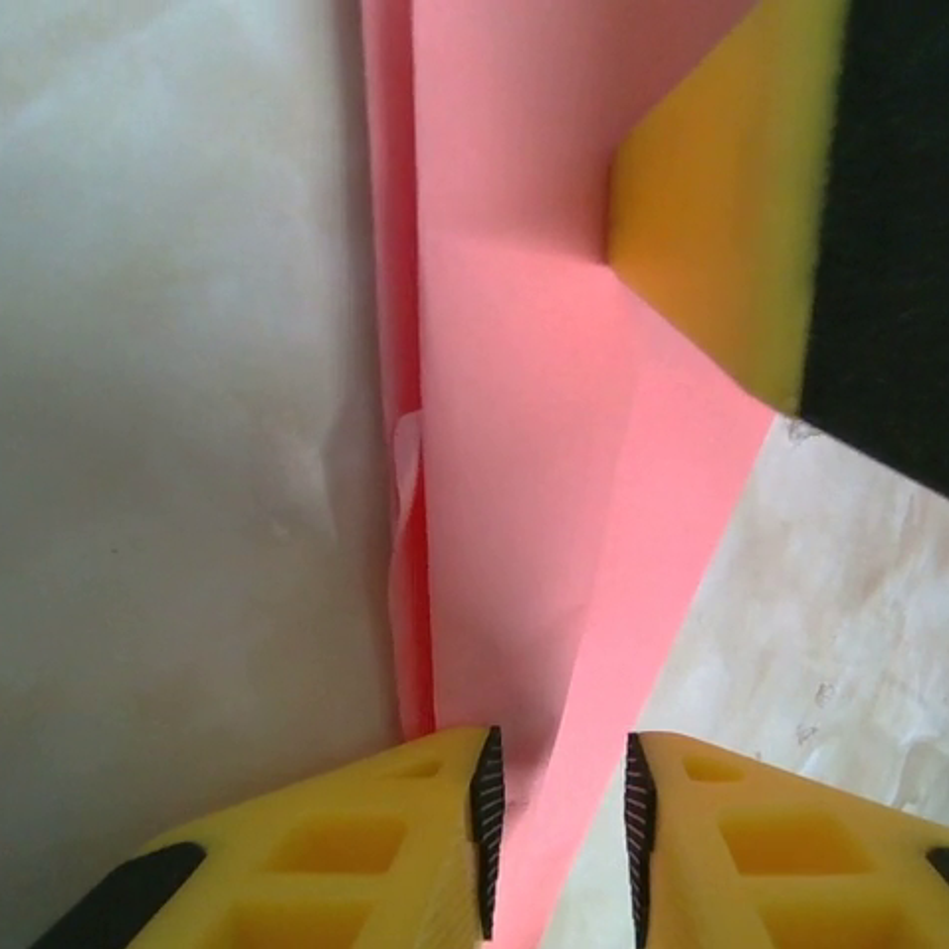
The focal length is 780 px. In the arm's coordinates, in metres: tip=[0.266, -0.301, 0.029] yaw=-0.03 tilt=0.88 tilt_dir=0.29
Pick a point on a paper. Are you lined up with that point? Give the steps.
Paper: at (533, 397)
Spot straight below the gripper: (488, 727)
Offset right in the image: about 0.009 m
Offset up in the image: about 0.043 m
Image right, in the arm's axes = (cos(yaw), sin(yaw)) = (cos(-0.03), sin(-0.03)) = (1.000, -0.030)
Image up, in the arm's axes = (-sin(yaw), cos(yaw)) = (0.030, 1.000)
Move = offset right * image right + offset up * image up = 0.009 * (1.000, -0.030) + 0.043 * (0.030, 1.000) = (0.010, 0.043) m
Target = tip + move = (0.266, -0.301) + (0.010, 0.043) = (0.276, -0.258) m
Distance to move = sqrt(0.010^2 + 0.043^2) = 0.044 m
Lined up (within 0.02 m)? 0.044 >= 0.02, so no
